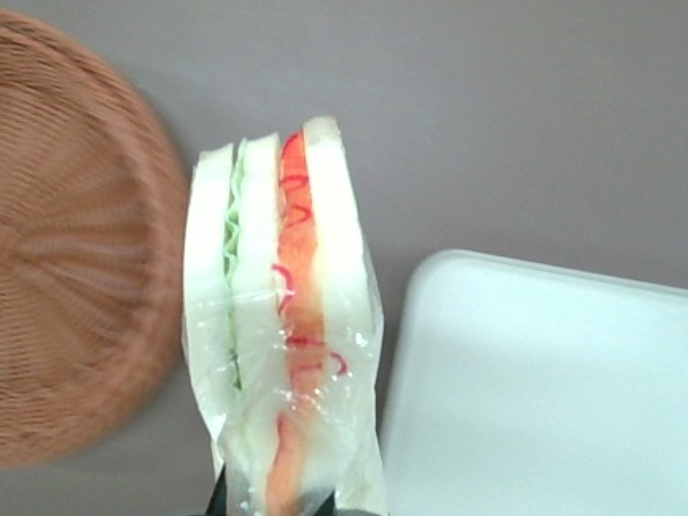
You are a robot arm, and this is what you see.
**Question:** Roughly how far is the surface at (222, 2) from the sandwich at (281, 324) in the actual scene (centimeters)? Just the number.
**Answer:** 33.9

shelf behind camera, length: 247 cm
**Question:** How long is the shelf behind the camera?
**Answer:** The shelf behind the camera is 247 cm long.

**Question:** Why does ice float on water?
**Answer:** Ice floats because it is less dense than liquid water.

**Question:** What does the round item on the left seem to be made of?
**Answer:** It seems to be made of woven wicker or a similar material.

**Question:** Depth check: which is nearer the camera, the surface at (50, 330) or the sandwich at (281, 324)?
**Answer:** sandwich at (281, 324)

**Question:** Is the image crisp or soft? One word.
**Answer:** Soft

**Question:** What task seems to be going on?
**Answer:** Moving a wrapped sandwich

